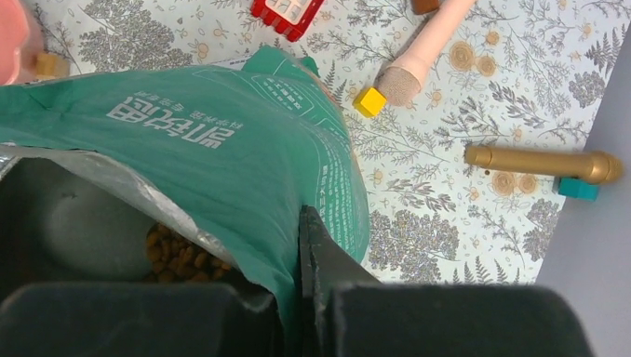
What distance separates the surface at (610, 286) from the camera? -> Looking through the camera, the surface at (610, 286) is about 538 millimeters away.
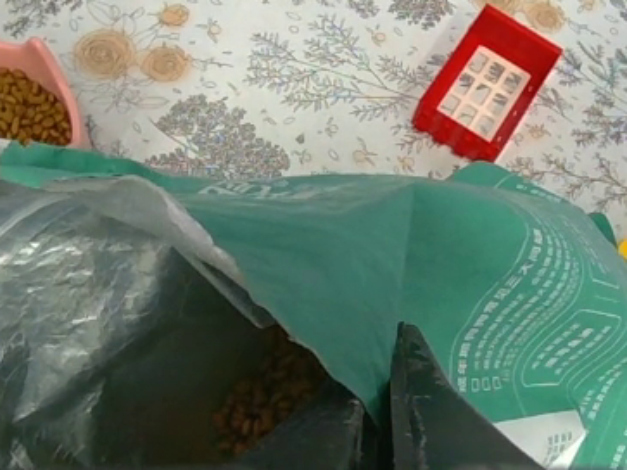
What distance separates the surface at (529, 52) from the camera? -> Looking through the camera, the surface at (529, 52) is about 523 millimeters away.
